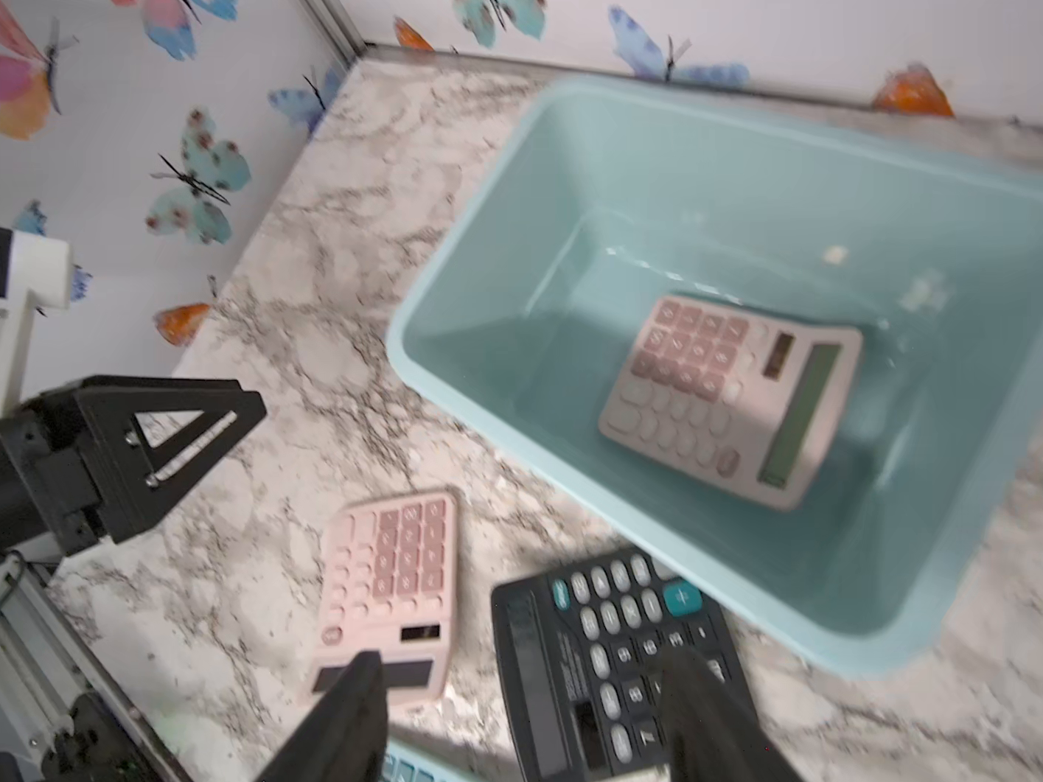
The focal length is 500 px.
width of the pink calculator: 143 mm
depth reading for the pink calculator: 339 mm
